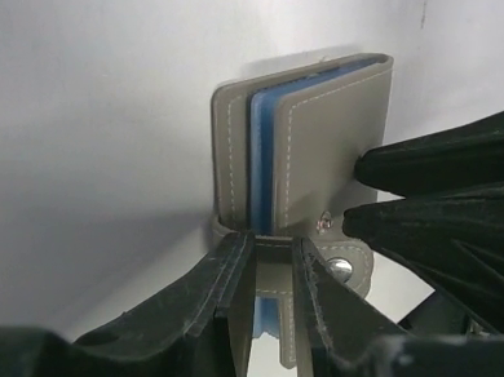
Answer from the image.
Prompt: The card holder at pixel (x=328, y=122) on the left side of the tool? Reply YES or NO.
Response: NO

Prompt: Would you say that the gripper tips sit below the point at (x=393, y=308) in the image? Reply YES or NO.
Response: NO

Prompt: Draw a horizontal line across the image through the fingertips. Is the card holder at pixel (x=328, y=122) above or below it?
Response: above

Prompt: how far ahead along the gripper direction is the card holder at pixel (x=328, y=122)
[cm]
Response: 3.8 centimetres

